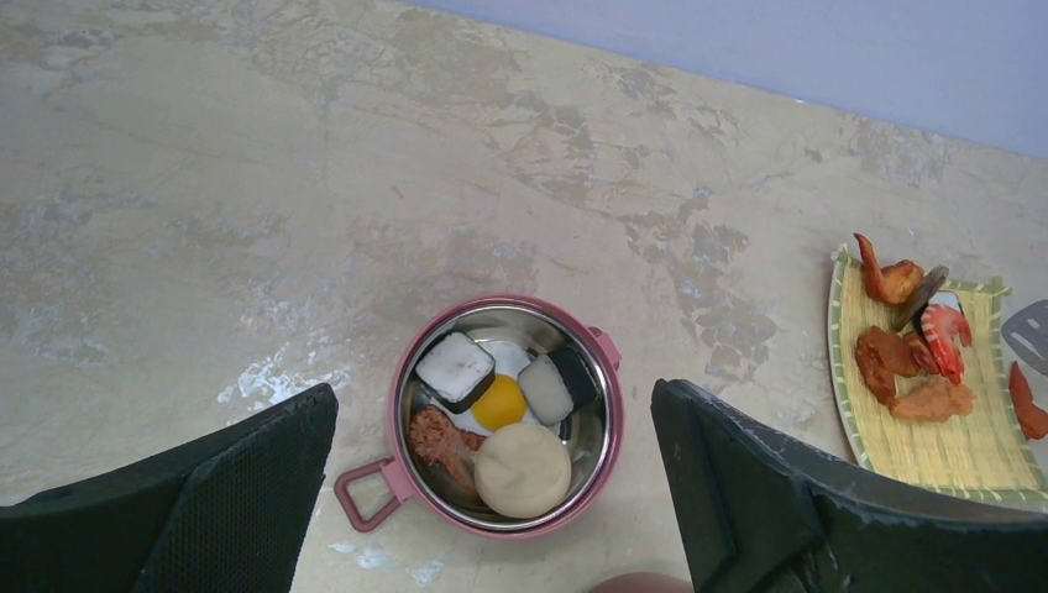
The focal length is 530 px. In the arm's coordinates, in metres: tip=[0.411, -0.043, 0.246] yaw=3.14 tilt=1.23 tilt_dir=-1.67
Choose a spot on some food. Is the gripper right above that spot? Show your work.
Food: at (522, 476)
Spot straight below the gripper: (430, 455)
Gap right in the picture ≈ 0.050 m
Gap up in the picture ≈ -0.013 m
Picture right, in the arm's axes = (cos(yaw), sin(yaw)) = (cos(3.14), sin(3.14)) = (-1.000, 0.002)
Picture up, in the arm's axes = (-sin(yaw), cos(yaw)) = (-0.002, -1.000)
Move = gap right × picture right + gap up × picture up = 0.050 × (-1.000, 0.002) + (-0.013) × (-0.002, -1.000) = (-0.050, 0.013) m
New position = tip + move = (0.411, -0.043) + (-0.050, 0.013) = (0.361, -0.030) m
Distance to move = √((-0.050)² + 0.013²) = 0.052 m
Lined up (within 0.02 m)? 0.052 ≥ 0.02, so no
